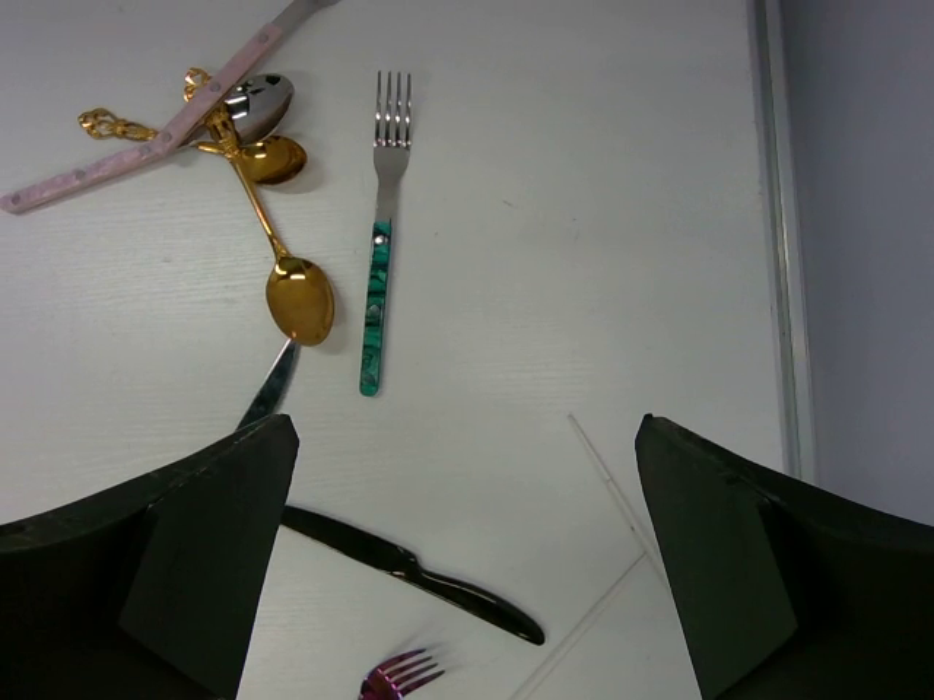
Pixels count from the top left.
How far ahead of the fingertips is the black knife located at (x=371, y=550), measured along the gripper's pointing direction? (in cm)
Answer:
About 6.5 cm.
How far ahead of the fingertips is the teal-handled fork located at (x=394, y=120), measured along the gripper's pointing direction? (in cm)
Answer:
About 29.0 cm.
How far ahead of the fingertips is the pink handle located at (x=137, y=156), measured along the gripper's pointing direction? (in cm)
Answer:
About 26.2 cm.
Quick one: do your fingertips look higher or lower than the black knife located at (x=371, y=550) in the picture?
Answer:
Higher.
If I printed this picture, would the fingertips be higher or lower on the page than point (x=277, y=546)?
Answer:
Higher.
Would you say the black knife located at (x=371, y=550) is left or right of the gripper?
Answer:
Left.
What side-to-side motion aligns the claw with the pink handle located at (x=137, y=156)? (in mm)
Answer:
218 mm to the left.
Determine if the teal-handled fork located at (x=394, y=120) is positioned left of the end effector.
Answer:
Yes.
